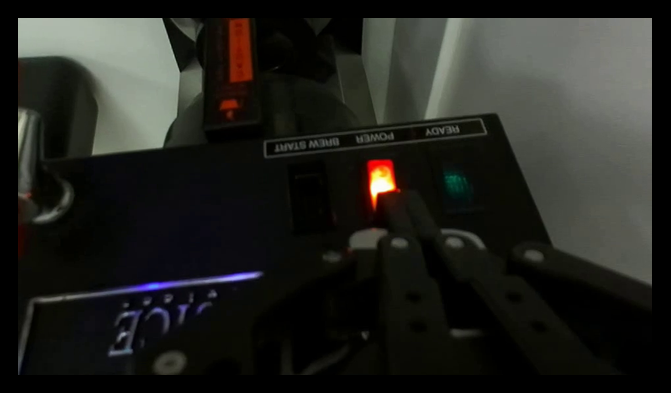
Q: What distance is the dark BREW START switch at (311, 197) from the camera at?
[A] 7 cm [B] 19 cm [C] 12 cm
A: B
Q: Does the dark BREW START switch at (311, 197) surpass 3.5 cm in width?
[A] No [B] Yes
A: A
